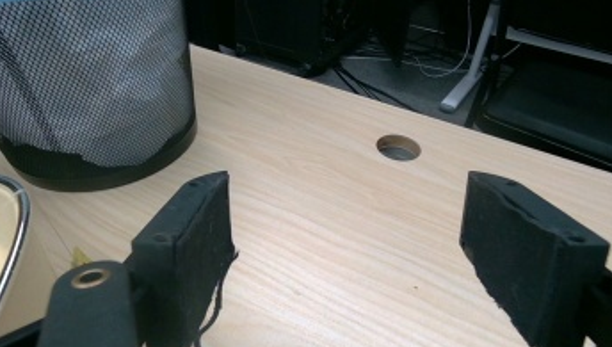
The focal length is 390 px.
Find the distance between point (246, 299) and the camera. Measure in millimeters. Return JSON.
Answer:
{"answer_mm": 282}
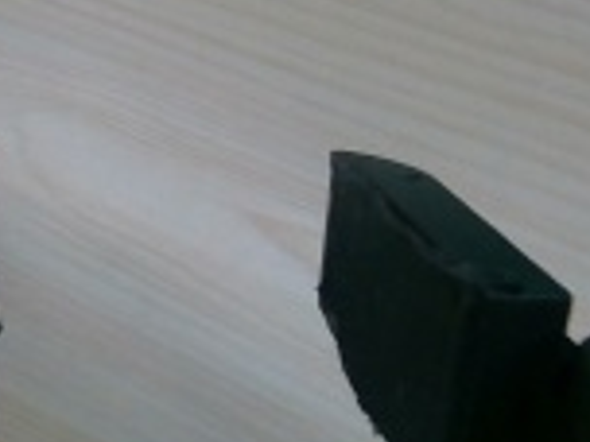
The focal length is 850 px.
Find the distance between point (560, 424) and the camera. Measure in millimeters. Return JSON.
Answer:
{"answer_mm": 80}
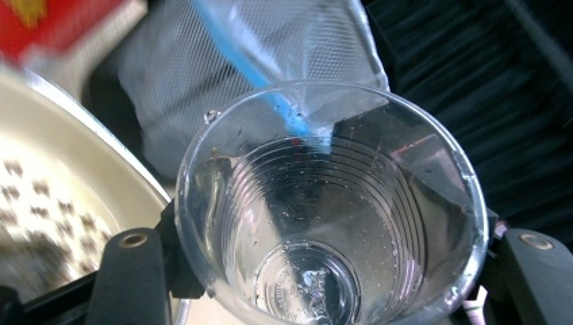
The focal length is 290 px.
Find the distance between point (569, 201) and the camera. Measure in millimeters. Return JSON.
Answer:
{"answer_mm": 1303}
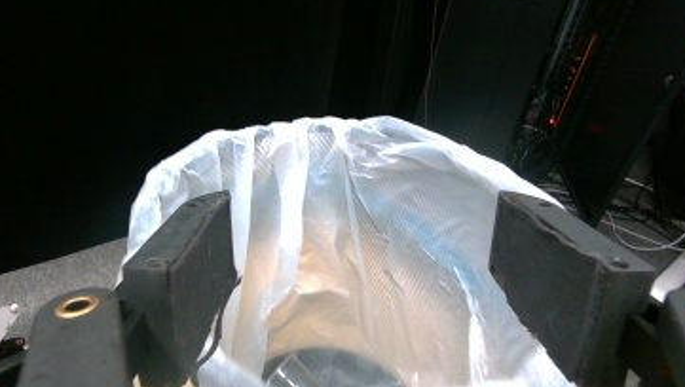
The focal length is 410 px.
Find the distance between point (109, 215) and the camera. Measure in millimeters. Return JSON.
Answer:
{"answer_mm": 1111}
